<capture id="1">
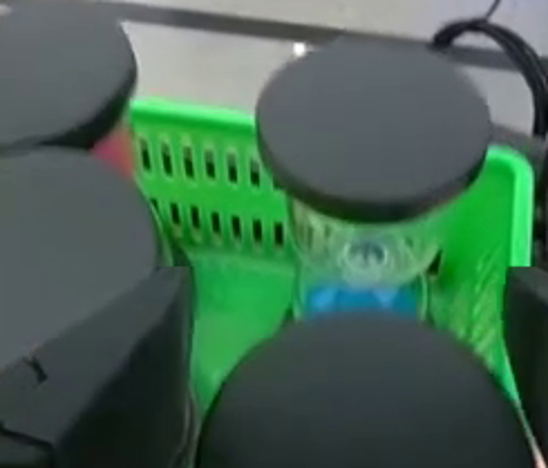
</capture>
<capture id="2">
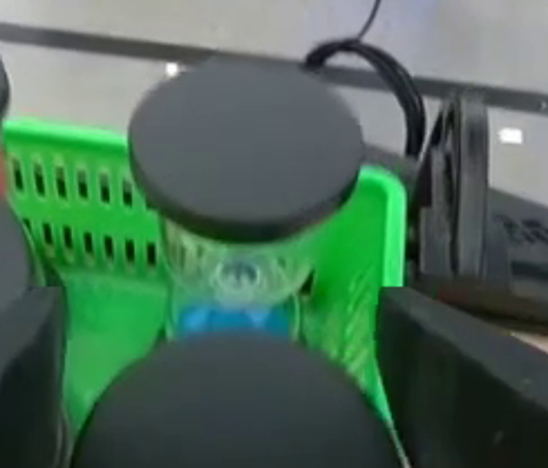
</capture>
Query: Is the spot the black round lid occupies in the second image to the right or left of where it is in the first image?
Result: left
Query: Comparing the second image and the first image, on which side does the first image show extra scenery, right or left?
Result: left
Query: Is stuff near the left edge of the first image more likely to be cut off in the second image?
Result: yes
